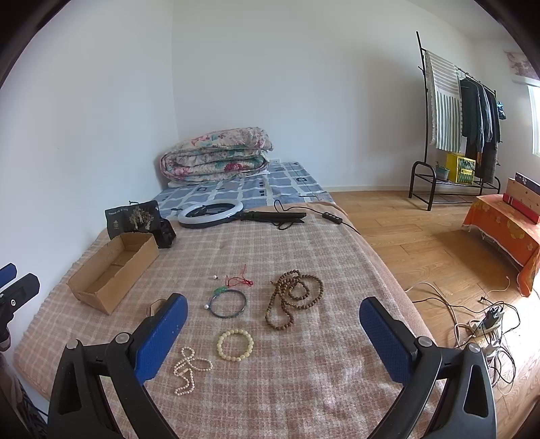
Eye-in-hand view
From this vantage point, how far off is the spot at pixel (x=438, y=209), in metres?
Estimated at 1.441 metres.

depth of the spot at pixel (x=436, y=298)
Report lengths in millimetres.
About 672 millimetres from the camera.

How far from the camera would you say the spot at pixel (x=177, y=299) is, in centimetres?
9.9 centimetres.

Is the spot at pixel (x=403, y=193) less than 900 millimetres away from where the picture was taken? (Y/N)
N.

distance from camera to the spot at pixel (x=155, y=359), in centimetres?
About 6.6 centimetres from the camera.

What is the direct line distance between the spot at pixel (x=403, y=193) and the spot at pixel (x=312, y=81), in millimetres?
I get 1430 millimetres.

